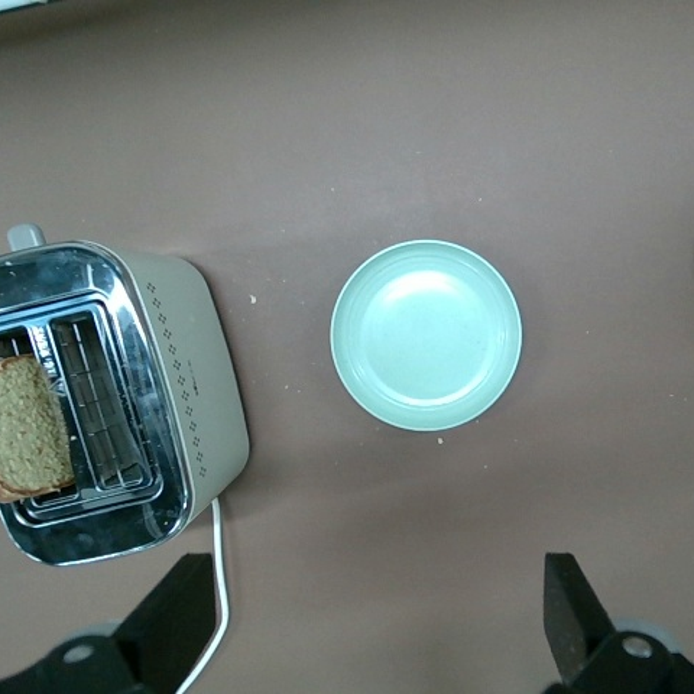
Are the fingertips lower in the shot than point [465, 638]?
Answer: No
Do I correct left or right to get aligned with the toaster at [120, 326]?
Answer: left
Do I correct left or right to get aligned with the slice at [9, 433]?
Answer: left
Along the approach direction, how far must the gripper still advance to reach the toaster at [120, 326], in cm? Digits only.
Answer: 26.3
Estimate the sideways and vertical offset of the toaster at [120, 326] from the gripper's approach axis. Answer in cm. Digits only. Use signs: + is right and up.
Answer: -21.4, 6.0
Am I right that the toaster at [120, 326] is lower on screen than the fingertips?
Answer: No
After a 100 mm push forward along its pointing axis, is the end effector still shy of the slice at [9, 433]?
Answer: Yes
